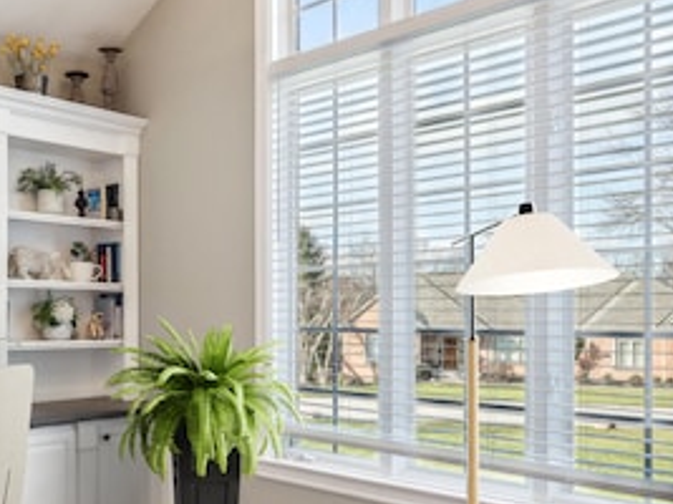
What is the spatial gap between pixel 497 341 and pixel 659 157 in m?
0.81

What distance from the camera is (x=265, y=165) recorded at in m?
3.88

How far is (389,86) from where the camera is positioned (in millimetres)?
3569

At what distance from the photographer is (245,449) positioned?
3.39 m

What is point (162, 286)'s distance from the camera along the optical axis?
14.1ft

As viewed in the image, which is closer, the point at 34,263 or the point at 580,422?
the point at 580,422

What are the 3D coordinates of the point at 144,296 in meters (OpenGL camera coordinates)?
(-1.06, -0.24, -4.37)

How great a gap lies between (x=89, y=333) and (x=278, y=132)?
149 cm

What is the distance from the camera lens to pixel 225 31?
4.12m

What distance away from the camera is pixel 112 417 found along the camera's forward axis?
3756 millimetres

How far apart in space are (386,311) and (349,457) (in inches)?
26.9

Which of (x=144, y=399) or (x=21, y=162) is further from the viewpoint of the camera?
(x=21, y=162)

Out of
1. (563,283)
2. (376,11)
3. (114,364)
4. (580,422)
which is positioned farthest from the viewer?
(114,364)

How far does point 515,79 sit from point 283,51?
1168mm

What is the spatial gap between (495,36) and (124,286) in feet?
7.24

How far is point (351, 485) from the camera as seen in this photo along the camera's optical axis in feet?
11.4

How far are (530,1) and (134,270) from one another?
2.32 m

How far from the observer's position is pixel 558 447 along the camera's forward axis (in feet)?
10.1

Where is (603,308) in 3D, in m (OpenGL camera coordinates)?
(0.87, -0.21, -3.00)

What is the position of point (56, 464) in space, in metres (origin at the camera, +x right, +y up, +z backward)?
(-1.29, -0.99, -3.53)

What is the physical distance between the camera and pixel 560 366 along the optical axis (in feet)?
10.1

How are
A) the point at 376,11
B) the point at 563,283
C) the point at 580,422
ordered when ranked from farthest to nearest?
the point at 376,11 → the point at 580,422 → the point at 563,283

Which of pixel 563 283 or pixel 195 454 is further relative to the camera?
pixel 195 454
